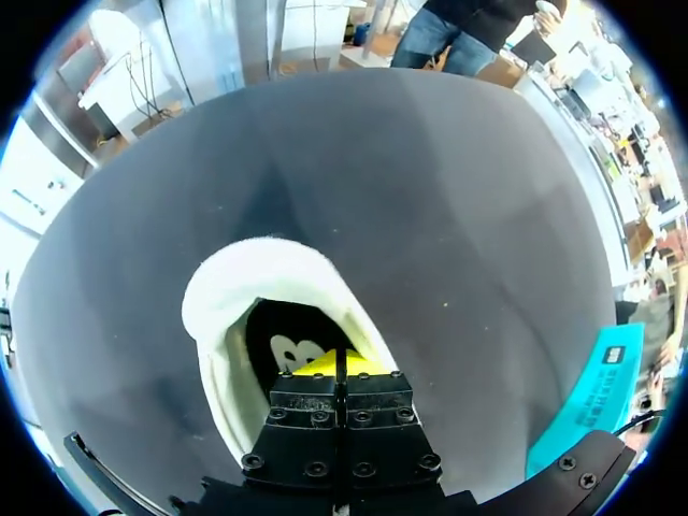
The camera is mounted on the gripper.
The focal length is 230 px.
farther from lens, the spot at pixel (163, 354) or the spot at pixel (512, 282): spot at pixel (512, 282)
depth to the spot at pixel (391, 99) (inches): 9.4
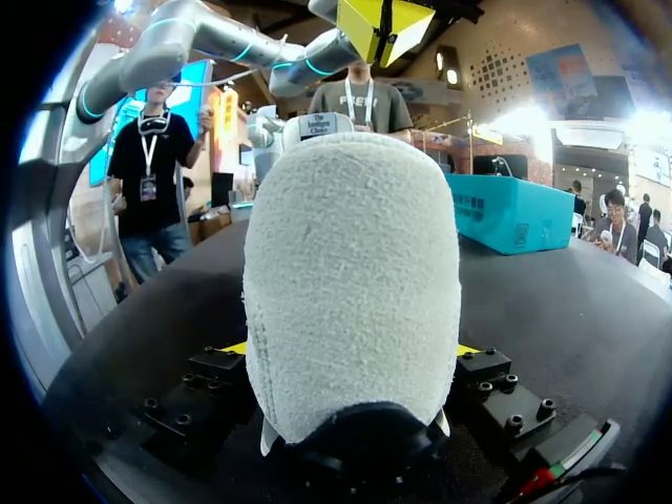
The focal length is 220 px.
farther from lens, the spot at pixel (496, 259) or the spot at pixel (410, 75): spot at pixel (410, 75)
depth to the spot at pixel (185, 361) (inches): 5.0
